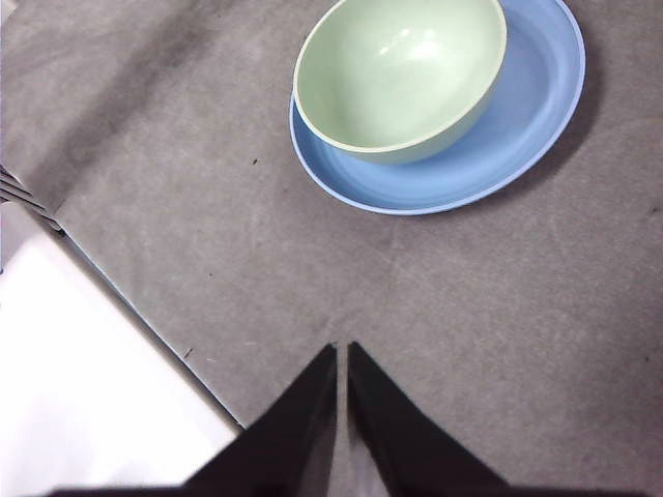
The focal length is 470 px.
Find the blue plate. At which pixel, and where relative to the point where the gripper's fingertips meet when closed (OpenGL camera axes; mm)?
(528, 115), offset (120, 114, -178)

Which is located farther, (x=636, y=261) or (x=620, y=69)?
(x=620, y=69)

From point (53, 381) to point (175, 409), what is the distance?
0.405 ft

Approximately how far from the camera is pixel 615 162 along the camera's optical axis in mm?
278

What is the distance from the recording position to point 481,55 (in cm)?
30.2

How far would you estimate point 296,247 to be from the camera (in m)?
0.339

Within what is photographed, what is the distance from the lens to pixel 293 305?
1.062 feet

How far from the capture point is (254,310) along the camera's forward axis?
0.333m

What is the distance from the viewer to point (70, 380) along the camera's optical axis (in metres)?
0.367

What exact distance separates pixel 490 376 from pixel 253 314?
16.4 cm

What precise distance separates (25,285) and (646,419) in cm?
47.8

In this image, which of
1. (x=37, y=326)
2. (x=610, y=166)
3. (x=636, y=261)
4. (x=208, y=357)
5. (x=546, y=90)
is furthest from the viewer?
(x=37, y=326)

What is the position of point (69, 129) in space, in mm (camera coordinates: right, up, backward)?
(-277, 120, -481)

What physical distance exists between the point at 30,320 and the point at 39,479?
13.2 centimetres

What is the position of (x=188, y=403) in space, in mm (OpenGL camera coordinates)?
(-105, -108, -324)

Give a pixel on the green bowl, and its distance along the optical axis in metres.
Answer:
(399, 72), 0.351 metres

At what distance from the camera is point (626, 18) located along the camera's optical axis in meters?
0.309

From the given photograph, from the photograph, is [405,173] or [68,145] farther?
[68,145]

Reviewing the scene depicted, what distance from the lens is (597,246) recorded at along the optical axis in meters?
0.266
